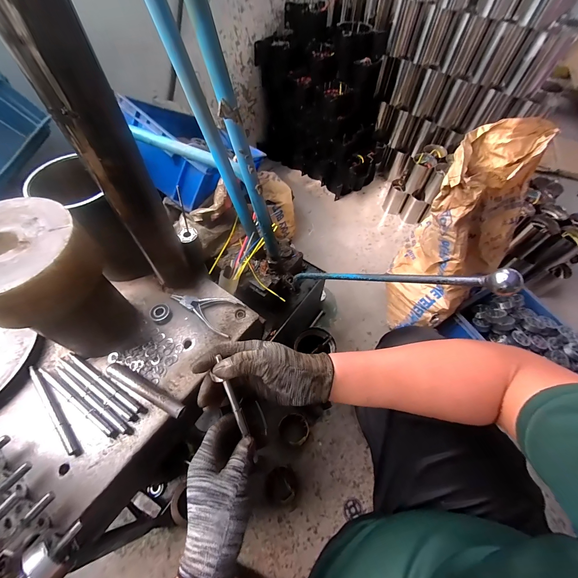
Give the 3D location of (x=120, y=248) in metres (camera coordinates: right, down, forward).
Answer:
(-0.311, -0.075, 0.511)

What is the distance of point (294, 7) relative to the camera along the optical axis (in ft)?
3.552

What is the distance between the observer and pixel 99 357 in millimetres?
466

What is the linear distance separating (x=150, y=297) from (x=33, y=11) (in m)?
0.394

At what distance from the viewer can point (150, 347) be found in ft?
1.546

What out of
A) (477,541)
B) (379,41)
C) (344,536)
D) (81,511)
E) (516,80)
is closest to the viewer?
(477,541)

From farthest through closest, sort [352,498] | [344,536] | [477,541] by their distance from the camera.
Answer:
[352,498] > [344,536] > [477,541]

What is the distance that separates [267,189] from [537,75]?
956mm

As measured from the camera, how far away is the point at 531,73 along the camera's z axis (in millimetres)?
902

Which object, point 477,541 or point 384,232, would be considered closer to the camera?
point 477,541

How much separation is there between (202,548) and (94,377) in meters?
0.295

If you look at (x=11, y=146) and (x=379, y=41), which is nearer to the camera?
(x=11, y=146)

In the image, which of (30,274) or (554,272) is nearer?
(30,274)

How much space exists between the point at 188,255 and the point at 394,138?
1.211m

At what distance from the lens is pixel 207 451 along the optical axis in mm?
332

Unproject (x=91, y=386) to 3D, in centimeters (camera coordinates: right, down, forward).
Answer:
(-30.3, 14.9, 42.4)

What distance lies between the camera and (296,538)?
2.223 feet

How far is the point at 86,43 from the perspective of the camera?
254mm

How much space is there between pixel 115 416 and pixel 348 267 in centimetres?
91.3

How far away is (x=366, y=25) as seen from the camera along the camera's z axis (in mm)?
1062

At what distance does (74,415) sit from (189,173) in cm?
54.9

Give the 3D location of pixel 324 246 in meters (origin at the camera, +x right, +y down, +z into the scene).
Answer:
(0.151, -0.182, 1.177)

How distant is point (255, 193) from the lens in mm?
490
